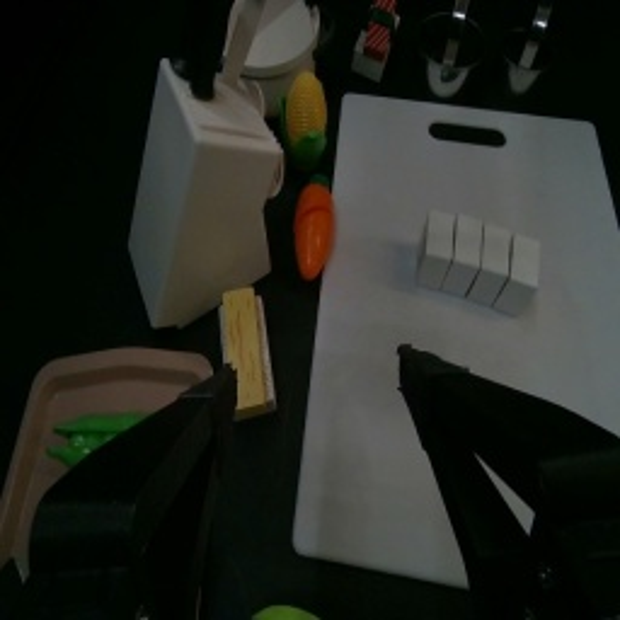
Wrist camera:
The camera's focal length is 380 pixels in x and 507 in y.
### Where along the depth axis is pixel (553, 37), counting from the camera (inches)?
roughly 18.0 in

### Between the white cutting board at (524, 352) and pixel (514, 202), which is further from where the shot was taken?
pixel (514, 202)

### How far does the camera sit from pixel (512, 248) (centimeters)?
roughly 29.2 cm

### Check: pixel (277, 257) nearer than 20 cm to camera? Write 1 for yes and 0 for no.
0

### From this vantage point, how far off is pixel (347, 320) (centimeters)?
roughly 32.1 cm

